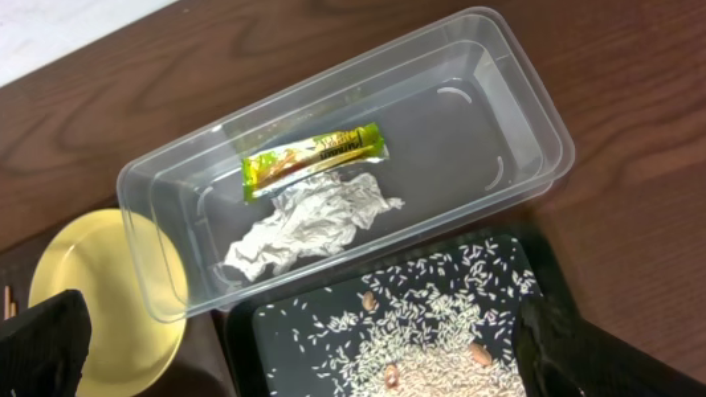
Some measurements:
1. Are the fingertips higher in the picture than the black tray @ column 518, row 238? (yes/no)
No
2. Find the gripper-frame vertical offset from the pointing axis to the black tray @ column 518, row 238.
Down: 12.6 centimeters
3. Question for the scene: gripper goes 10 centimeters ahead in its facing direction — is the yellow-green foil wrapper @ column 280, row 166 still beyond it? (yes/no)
Yes
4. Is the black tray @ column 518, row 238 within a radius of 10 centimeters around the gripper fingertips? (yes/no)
No
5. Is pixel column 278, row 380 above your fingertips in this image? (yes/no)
No
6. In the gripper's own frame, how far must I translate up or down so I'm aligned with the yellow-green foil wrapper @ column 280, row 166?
Down: 8.9 centimeters
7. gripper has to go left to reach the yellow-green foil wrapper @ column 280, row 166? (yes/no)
Yes
